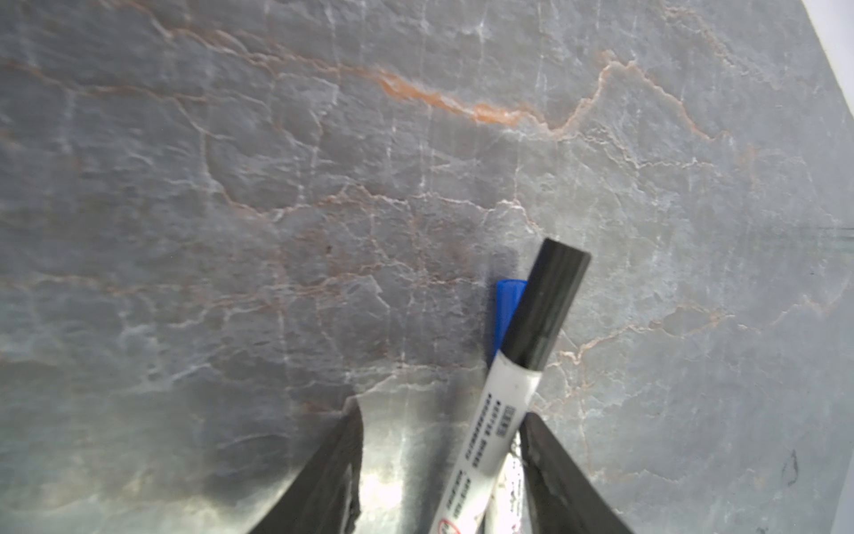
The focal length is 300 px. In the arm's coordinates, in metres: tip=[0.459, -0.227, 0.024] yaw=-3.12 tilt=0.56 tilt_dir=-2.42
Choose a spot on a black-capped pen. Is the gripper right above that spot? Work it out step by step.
Black-capped pen: at (496, 416)
Spot straight below the gripper: (412, 411)
Offset right in the picture ≈ 0.015 m
Offset up in the picture ≈ 0.011 m
Picture right, in the arm's axes = (cos(yaw), sin(yaw)) = (cos(-3.12), sin(-3.12)) = (-1.000, -0.022)
Picture up, in the arm's axes = (-sin(yaw), cos(yaw)) = (0.022, -1.000)
Move = offset right × picture right + offset up × picture up = 0.015 × (-1.000, -0.022) + 0.011 × (0.022, -1.000) = (-0.015, -0.011) m
Target = tip + move = (0.459, -0.227) + (-0.015, -0.011) = (0.444, -0.238) m
Length of the move = √((-0.015)² + (-0.011)²) = 0.019 m
Lined up (within 0.02 m)? 0.019 < 0.02, so yes
